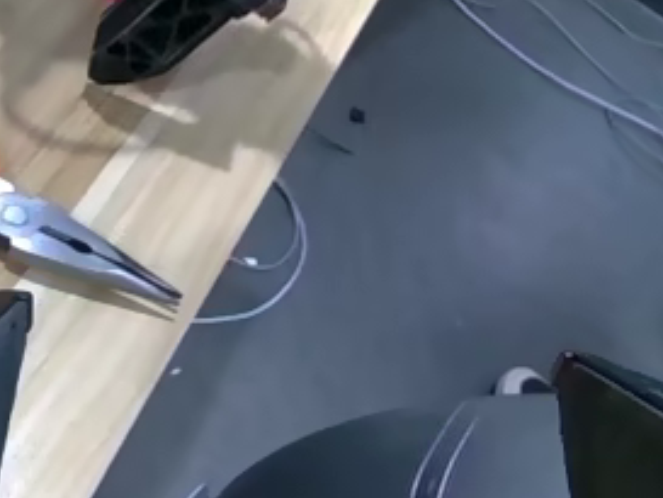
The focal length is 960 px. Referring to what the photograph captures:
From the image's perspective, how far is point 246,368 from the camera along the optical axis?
103.3 cm

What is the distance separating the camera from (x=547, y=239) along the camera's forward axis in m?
1.37

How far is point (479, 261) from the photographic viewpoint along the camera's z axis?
1285 mm

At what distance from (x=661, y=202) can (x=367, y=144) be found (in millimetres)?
521

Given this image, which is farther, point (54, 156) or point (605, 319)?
point (605, 319)

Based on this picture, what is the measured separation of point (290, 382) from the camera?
41.14 inches

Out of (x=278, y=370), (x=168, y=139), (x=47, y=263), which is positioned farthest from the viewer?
(x=278, y=370)

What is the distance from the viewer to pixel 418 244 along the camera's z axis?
49.37 inches

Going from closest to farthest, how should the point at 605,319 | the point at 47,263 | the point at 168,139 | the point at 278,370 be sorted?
the point at 47,263, the point at 168,139, the point at 278,370, the point at 605,319

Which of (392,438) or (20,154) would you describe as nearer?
(20,154)

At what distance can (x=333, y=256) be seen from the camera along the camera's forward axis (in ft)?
3.87

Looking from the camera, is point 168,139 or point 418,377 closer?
point 168,139

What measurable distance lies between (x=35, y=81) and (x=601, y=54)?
1.53m

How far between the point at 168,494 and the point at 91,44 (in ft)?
2.05

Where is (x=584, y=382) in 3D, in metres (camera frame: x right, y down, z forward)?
(0.031, 0.017, 0.121)

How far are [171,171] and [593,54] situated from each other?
4.905 feet

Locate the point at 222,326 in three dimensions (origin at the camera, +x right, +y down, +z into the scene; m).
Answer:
(-0.122, 0.086, 1.051)

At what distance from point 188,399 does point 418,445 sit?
599 millimetres

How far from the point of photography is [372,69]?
1.44 m

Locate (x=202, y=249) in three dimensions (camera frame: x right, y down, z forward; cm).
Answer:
(-4.6, 0.0, 34.2)

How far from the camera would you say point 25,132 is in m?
0.34

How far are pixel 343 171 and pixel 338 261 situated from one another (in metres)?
0.15

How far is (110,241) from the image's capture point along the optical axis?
12.88 inches
